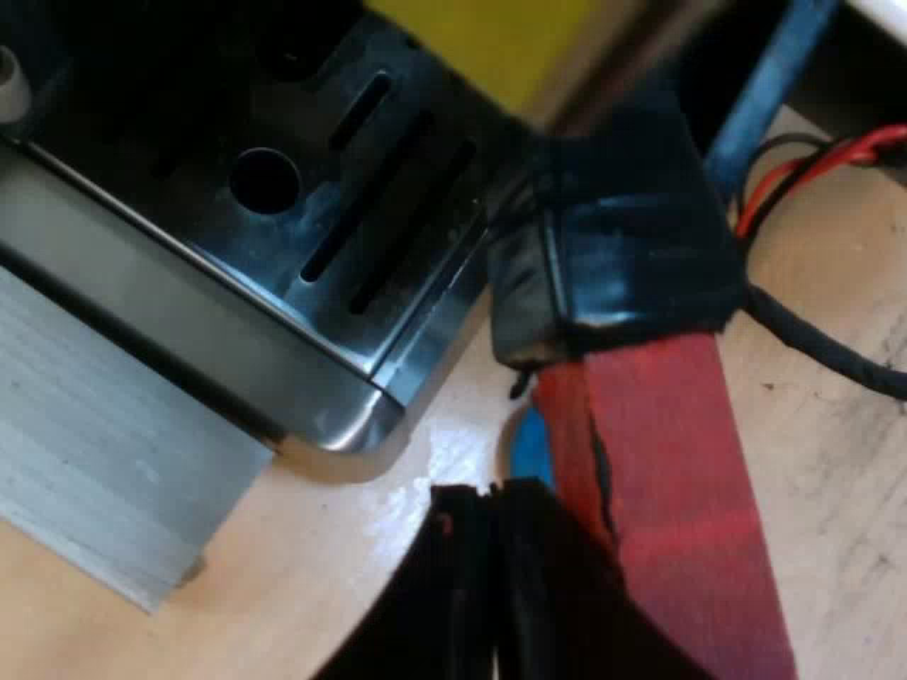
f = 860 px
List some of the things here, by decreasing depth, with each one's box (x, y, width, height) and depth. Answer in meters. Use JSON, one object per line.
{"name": "metal drip tray", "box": [27, 1, 493, 407], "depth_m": 0.245}
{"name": "grey wooden plank", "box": [0, 269, 271, 342], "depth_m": 0.220}

